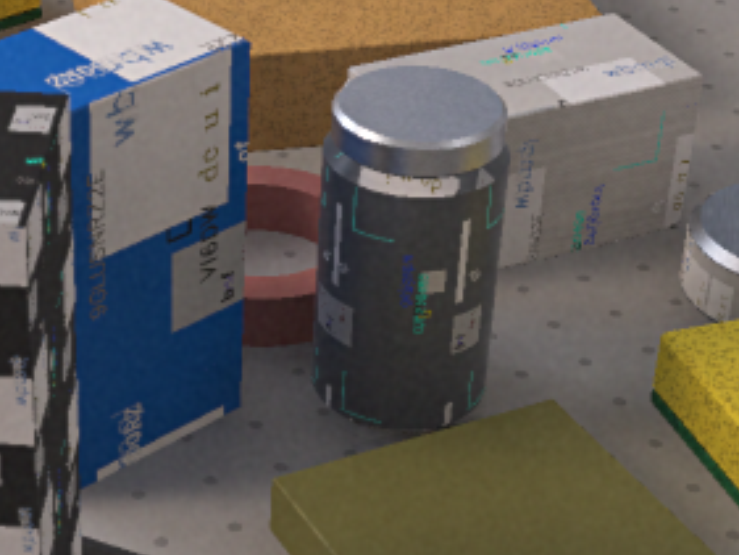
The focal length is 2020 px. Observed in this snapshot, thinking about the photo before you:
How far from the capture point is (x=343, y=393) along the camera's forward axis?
78.9cm

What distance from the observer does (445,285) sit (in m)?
0.756

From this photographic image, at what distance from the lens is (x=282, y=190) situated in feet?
2.974

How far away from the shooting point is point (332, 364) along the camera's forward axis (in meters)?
0.788

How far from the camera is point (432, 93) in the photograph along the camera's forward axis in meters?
0.758

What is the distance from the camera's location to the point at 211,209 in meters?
0.741
